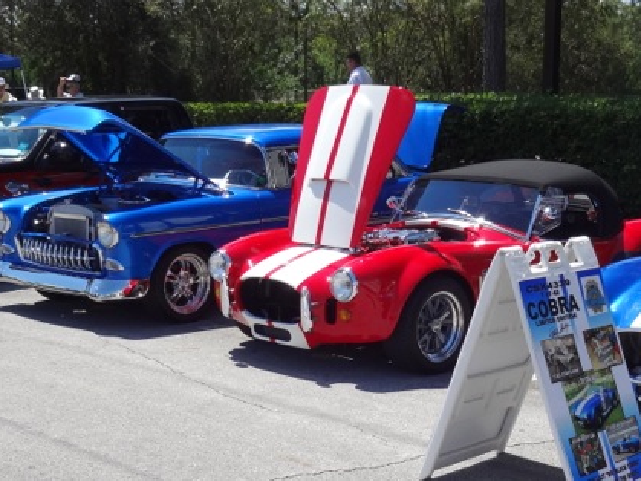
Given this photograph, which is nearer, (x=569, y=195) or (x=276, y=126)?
(x=569, y=195)

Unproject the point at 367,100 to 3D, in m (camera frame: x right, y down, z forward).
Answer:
(0.35, -1.02, 8.47)

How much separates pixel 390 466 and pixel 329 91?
3.86m

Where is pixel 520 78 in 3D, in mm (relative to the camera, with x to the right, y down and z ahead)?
(5039, -4061, 28988)

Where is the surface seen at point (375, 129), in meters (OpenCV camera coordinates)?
(0.39, -0.79, 8.30)

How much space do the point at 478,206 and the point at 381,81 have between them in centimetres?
2015

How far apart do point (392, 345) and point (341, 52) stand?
21.9 meters

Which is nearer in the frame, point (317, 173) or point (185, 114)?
point (317, 173)

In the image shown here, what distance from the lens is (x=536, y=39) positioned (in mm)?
28661

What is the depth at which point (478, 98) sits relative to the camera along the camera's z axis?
561 inches

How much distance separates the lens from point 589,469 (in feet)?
15.9

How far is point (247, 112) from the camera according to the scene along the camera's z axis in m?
18.8

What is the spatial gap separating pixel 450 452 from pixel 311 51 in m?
27.9

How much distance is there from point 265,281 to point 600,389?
10.5 feet

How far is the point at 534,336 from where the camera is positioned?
192 inches

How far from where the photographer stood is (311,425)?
252 inches

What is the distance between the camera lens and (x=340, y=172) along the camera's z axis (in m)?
8.36

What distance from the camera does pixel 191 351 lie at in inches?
327

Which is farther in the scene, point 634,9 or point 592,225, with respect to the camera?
point 634,9

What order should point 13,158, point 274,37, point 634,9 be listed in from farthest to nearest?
point 634,9 > point 274,37 > point 13,158

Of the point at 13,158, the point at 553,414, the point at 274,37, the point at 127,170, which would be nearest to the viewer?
the point at 553,414

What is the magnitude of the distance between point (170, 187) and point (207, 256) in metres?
0.88

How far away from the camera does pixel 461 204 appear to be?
27.9ft
